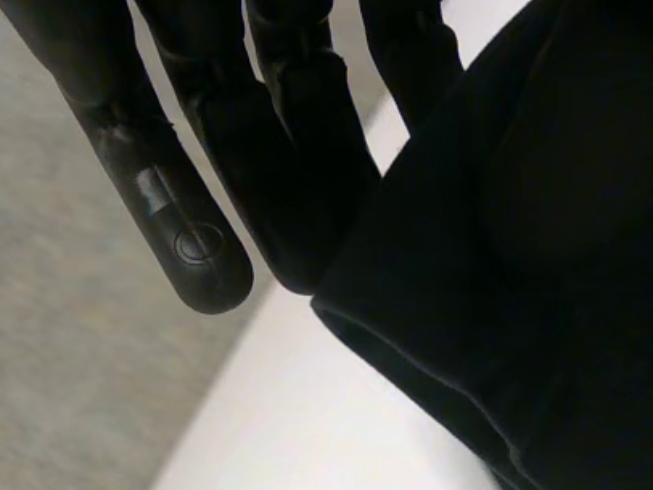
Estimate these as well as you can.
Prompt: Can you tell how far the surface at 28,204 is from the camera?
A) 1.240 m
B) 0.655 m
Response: B

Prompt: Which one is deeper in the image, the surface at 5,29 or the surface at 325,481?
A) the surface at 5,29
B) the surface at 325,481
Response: A

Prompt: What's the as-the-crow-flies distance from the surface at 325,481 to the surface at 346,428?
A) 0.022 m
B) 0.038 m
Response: B

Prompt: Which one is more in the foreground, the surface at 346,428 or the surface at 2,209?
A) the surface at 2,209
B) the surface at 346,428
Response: B

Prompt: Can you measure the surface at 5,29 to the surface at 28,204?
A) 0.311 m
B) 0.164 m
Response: B

